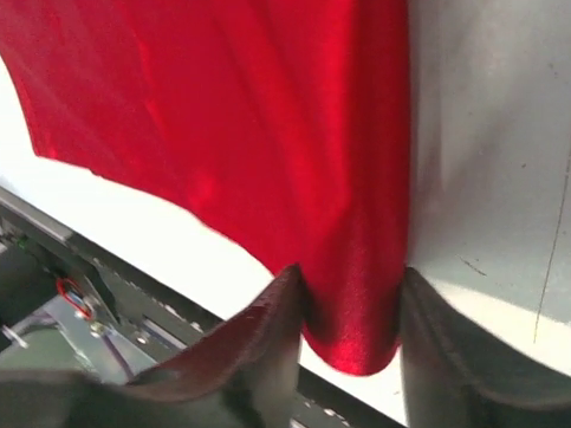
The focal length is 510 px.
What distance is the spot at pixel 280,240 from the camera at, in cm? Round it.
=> The spot at pixel 280,240 sits about 18 cm away.
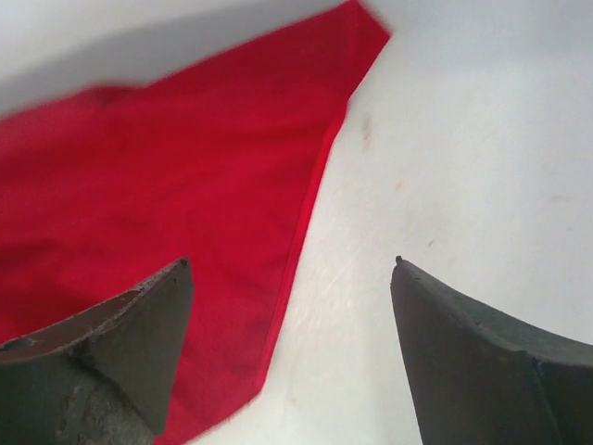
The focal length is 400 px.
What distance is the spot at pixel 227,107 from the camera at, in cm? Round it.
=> The spot at pixel 227,107 sits about 25 cm away.
